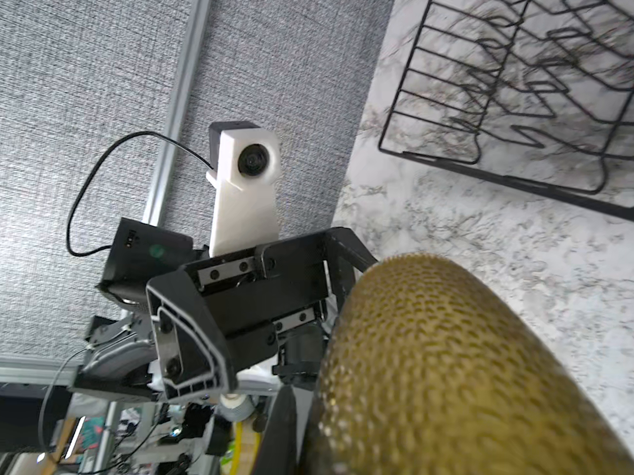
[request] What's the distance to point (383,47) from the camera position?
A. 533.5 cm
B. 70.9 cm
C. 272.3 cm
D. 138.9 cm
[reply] B
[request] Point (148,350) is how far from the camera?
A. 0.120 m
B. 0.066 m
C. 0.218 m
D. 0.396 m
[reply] D
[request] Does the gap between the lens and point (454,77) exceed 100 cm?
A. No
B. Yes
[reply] A
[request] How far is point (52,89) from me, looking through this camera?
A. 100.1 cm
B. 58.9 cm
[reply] B
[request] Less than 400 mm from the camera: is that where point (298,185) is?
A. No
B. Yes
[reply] A
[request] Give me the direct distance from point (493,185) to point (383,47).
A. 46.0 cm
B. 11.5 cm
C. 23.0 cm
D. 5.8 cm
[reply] A
